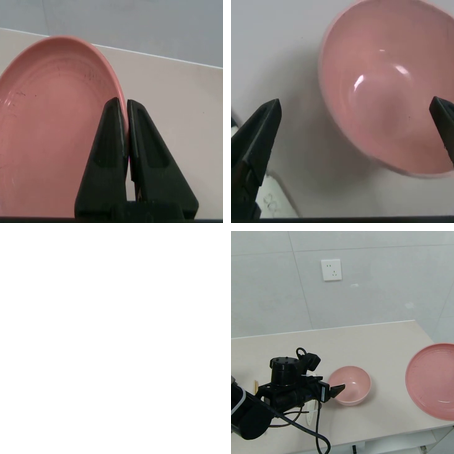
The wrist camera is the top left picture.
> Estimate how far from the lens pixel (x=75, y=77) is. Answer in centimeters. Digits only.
16
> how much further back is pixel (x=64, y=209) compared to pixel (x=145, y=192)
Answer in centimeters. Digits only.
7
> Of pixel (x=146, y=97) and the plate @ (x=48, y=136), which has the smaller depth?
plate @ (x=48, y=136)
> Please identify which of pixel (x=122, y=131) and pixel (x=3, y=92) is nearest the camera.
pixel (x=122, y=131)
